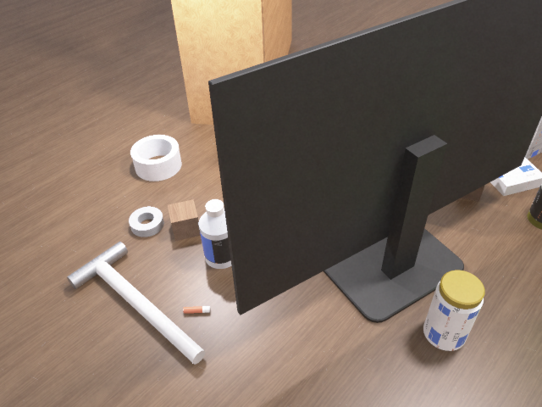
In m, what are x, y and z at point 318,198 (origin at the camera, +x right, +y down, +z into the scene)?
(0.063, -0.006, 0.658)

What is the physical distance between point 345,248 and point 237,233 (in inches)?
8.89

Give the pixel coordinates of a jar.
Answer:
(453,309)

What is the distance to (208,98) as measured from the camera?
118.2cm

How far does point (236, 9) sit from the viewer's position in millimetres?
1022

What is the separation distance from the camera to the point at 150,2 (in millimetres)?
1786

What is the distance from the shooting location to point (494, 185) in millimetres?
1044

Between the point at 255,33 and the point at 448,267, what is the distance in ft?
1.990

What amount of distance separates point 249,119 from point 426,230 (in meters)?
0.556

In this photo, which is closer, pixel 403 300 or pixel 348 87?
pixel 348 87

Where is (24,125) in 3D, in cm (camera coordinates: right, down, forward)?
(-61.6, -19.6, 125.4)

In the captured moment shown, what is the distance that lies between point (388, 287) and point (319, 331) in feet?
0.475

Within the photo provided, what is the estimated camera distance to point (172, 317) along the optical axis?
2.741 ft

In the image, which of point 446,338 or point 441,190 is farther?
point 441,190

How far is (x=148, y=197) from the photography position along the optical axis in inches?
41.28

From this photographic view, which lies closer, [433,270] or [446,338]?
[446,338]

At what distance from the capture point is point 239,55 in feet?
3.584

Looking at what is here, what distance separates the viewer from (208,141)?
118.5 cm
